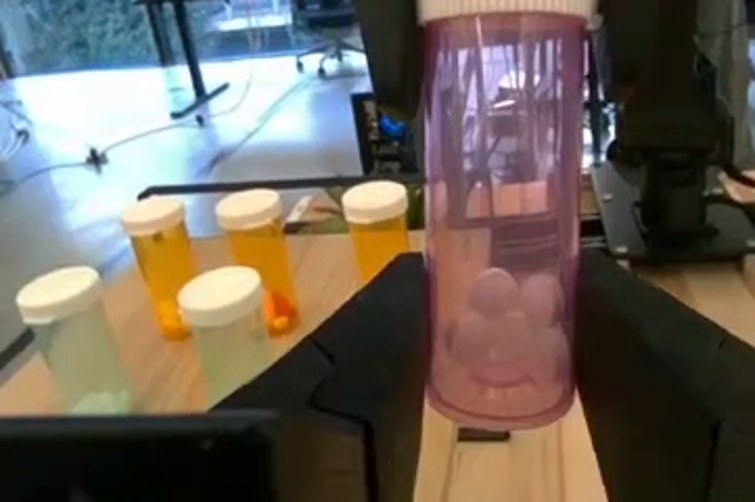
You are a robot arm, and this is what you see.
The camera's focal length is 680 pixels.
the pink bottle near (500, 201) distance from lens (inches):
3.5
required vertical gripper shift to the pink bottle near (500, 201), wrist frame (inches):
up by 0.8
